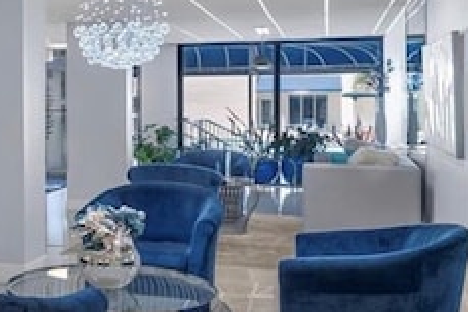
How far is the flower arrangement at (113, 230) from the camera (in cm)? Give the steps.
Edges: (73, 226), (144, 226)
Physical size ≈ 37.9 cm
Apparent size = 144 − 73 = 71 px
Focal length ≈ 650 px
Distance = focal length × physical size ÷ apparent size = 650 × 37.9 ÷ 71 = 347.0 cm
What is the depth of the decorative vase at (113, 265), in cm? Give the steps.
Edges: (79, 262), (139, 262)
Physical size ≈ 31.9 cm
Apparent size = 139 − 79 = 60 px
Distance = focal length × physical size ÷ apparent size = 650 × 31.9 ÷ 60 = 345.6 cm
